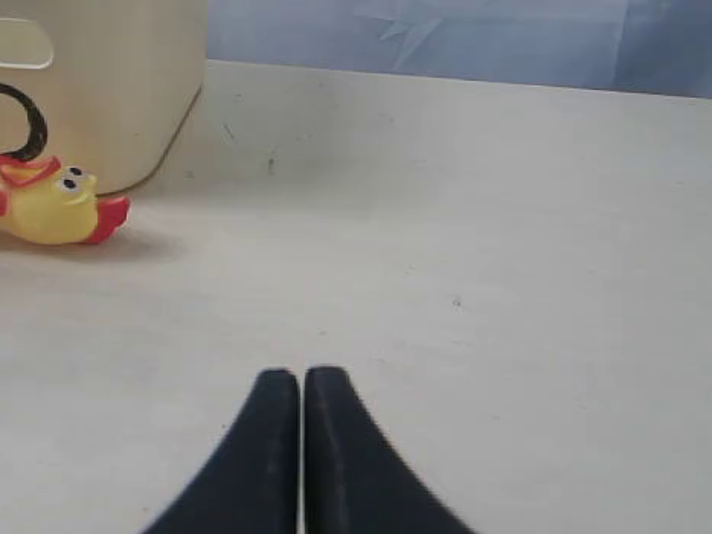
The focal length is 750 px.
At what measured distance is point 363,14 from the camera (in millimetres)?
777

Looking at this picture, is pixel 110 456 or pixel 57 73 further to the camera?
pixel 57 73

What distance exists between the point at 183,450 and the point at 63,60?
22.1 cm

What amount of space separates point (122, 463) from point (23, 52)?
25.3 centimetres

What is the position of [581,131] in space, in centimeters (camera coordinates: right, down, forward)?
(18.3, -11.0, 62.3)

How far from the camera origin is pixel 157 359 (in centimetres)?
38.1

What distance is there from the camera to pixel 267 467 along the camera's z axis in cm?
8.6

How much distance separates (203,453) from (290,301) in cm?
11.2

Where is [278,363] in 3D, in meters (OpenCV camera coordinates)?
(-0.040, 0.050, 0.387)

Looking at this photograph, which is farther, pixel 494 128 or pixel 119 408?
pixel 494 128

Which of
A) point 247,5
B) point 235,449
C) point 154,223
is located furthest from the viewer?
point 247,5

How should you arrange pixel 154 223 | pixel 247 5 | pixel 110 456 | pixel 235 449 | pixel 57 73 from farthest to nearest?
pixel 247 5 > pixel 154 223 > pixel 57 73 > pixel 110 456 > pixel 235 449

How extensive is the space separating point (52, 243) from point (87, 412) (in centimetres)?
13.9

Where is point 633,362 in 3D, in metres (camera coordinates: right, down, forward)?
(0.144, 0.049, 0.411)

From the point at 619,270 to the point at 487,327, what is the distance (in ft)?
0.353

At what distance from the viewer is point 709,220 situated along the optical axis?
53.0cm

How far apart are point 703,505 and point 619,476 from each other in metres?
0.034

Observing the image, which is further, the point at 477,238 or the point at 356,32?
the point at 356,32

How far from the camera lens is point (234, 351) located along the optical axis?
1.281 ft

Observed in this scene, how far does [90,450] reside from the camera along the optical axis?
335mm

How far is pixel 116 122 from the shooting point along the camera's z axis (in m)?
0.446

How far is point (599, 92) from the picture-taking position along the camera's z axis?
68.7cm

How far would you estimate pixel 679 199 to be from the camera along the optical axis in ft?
1.800
